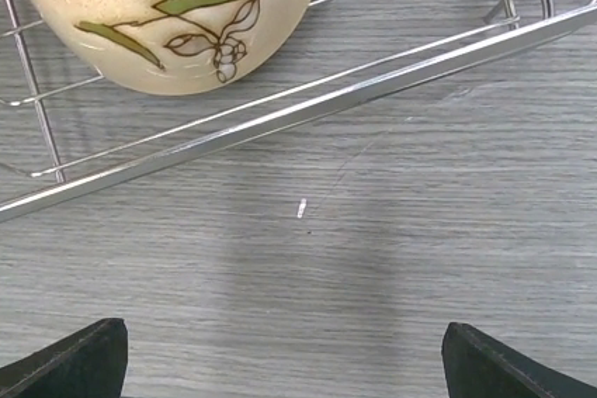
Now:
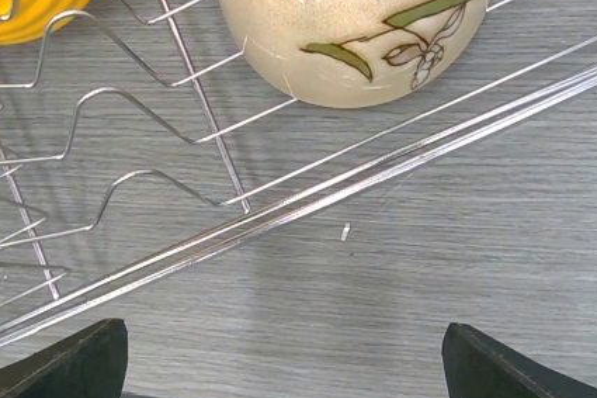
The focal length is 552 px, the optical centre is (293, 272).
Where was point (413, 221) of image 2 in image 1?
[375, 195]
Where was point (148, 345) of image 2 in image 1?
hidden
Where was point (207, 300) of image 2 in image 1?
[153, 286]
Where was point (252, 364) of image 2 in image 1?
[204, 356]
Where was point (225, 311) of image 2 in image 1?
[173, 298]
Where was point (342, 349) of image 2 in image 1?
[301, 336]
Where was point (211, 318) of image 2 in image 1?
[158, 306]
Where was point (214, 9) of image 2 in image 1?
out of view
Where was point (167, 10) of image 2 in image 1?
out of view
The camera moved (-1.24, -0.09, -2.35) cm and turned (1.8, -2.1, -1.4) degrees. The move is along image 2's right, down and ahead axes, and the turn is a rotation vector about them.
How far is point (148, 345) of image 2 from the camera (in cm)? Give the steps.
Same point in image 1: hidden, so can't triangulate
Depth by eye: about 29.4 cm
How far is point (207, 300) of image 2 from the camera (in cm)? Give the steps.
Same point in image 1: (153, 286)
Lens distortion: small
Without the rotation = (153, 286) rotated by (-1.8, 2.1, 1.4) degrees = (174, 300)
Shift in x = 174 - 207 = -33 px
Pixels from centre = 174 - 293 = -119 px
Depth = (focal length * move right - pixels from centre * move ahead) / shift = (552 * (-1.24) - (-119) * (-2.35)) / (-33) = (-684.48 - 279.65) / (-33) = -964.13 / (-33) = 29.2 cm
